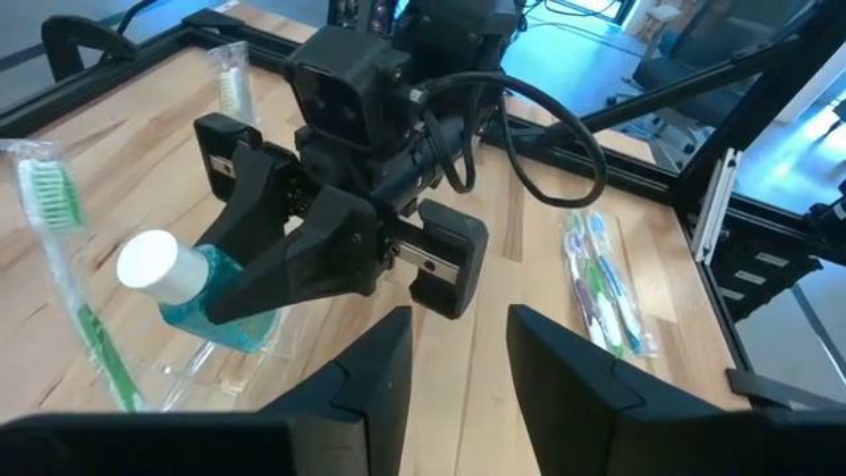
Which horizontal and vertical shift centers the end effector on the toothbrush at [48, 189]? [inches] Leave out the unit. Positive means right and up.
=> [-6.3, +0.7]
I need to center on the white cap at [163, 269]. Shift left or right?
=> left
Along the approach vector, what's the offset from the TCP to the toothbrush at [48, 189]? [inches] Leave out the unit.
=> 2.7
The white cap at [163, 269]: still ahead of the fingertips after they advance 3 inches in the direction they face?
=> No
